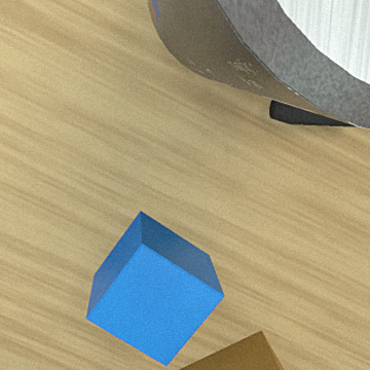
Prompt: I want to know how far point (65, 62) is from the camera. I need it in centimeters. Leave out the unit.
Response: 16.1

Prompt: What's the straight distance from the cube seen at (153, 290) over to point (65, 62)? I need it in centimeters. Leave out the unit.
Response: 8.7

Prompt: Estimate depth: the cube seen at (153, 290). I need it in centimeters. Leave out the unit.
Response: 15.2

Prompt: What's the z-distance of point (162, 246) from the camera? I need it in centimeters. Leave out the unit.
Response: 15.9

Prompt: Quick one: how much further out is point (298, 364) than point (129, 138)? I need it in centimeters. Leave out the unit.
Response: 3.6

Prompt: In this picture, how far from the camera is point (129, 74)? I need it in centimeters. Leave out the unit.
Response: 16.5

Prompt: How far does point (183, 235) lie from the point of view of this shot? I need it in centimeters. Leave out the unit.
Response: 18.5

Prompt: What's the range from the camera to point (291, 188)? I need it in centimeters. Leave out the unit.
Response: 18.4

